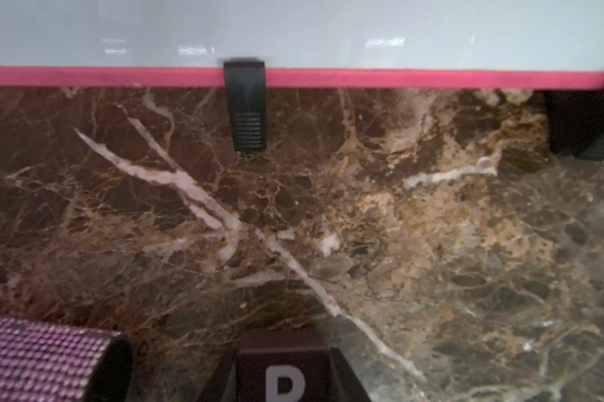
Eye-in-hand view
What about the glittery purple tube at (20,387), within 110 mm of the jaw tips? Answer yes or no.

yes

